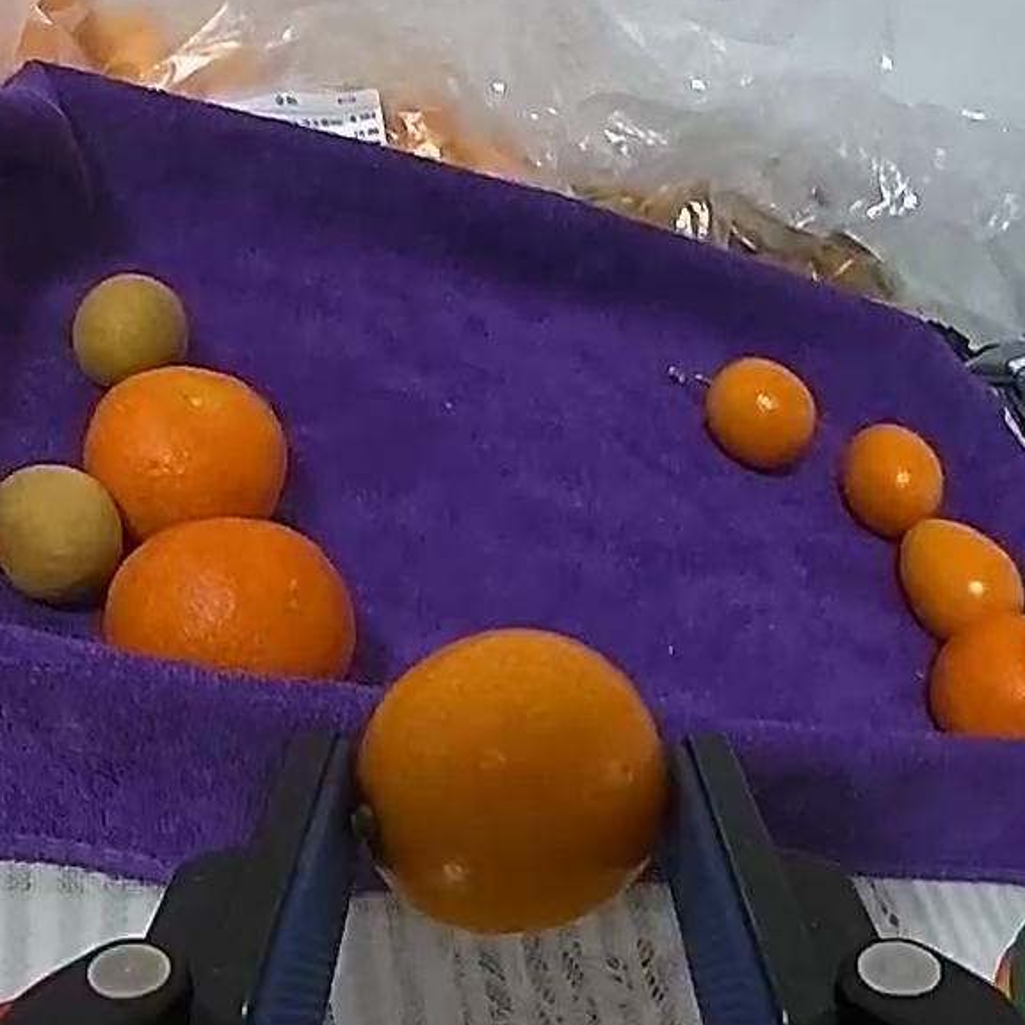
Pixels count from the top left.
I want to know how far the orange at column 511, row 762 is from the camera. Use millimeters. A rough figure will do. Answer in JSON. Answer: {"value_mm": 107}
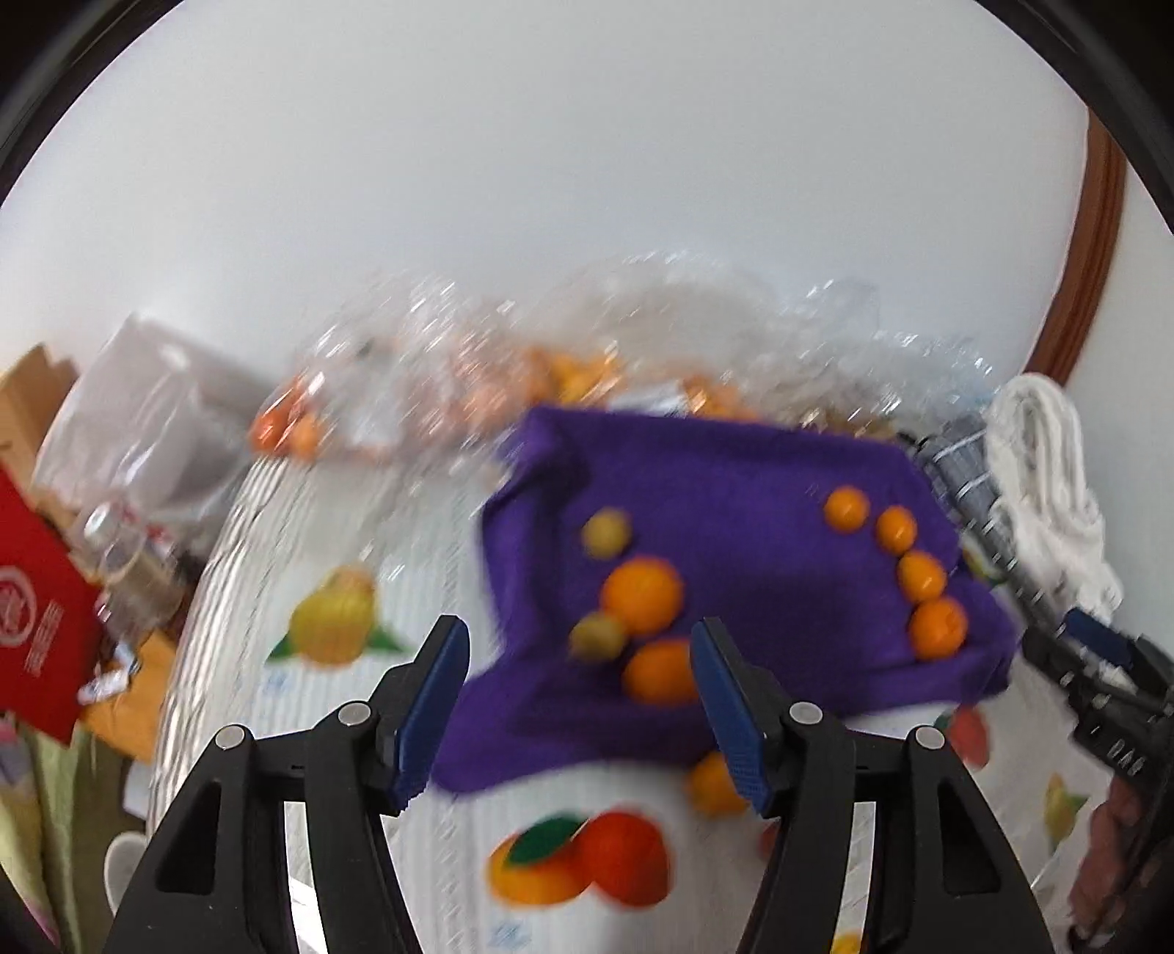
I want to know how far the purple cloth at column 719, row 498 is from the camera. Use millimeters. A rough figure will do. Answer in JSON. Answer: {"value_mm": 305}
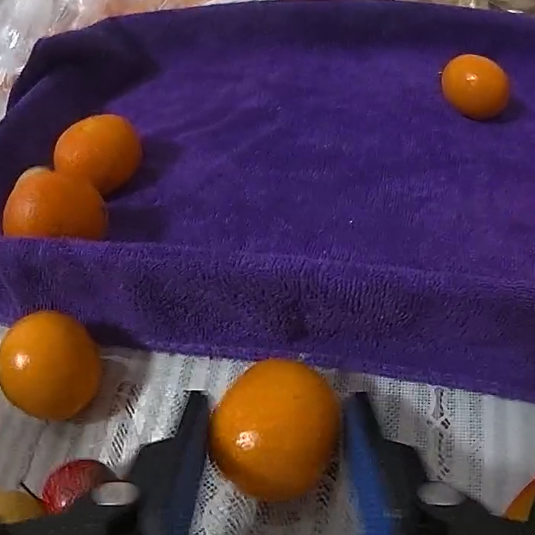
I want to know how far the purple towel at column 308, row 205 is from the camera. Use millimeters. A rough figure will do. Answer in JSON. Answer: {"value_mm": 176}
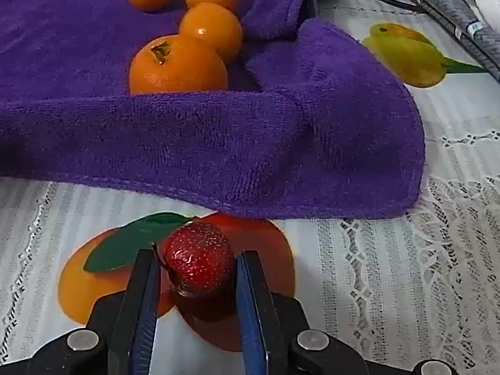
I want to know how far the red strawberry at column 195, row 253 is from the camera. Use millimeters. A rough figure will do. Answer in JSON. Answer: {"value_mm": 115}
